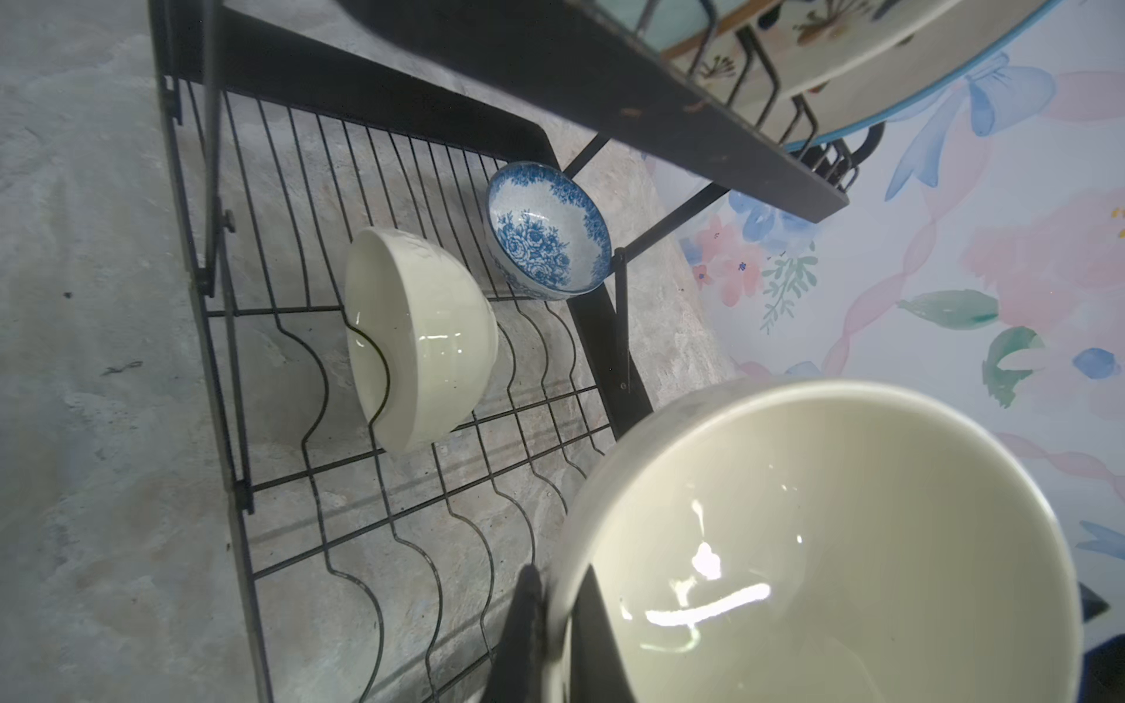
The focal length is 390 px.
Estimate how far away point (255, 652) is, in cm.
19.2
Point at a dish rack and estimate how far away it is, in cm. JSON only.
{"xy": [314, 144], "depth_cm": 30.5}
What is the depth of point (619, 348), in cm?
34.8
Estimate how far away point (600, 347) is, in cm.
36.8
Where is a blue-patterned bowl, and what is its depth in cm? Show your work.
Pixel: (548, 242)
Edge pixels: (492, 230), (607, 231)
Size in the image = √((607 − 492)² + (231 − 230)²) = 115 px
Actual size ≈ 10.2 cm
Depth = focal length × actual size ÷ size in the image = 390 × 10.2 ÷ 115 = 34.6 cm
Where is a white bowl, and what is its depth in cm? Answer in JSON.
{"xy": [416, 303], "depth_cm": 17.2}
